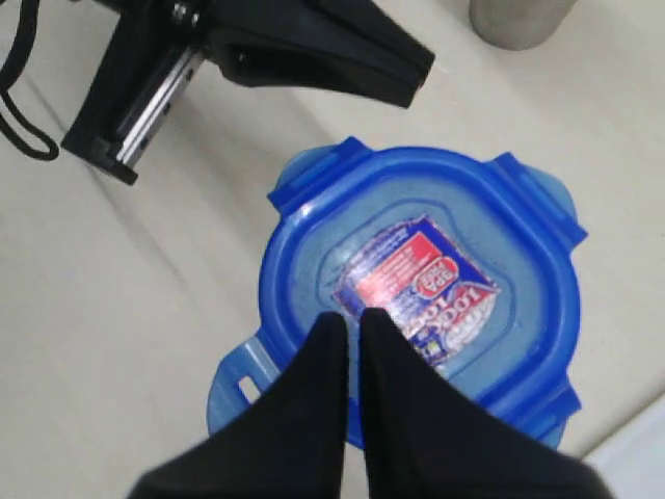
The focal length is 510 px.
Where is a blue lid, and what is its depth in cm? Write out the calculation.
Location: (488, 239)
Endpoints: (259, 284), (580, 314)
Size in the image = sqrt((580 - 259)**2 + (314 - 284)**2) = 322 px
Physical size ~ 8.4 cm
Distance from the camera = focal length * physical size / size in the image = 510 * 8.4 / 322 = 13.3 cm
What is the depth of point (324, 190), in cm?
14.5
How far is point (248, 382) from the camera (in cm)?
13.6
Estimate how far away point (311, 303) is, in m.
0.14
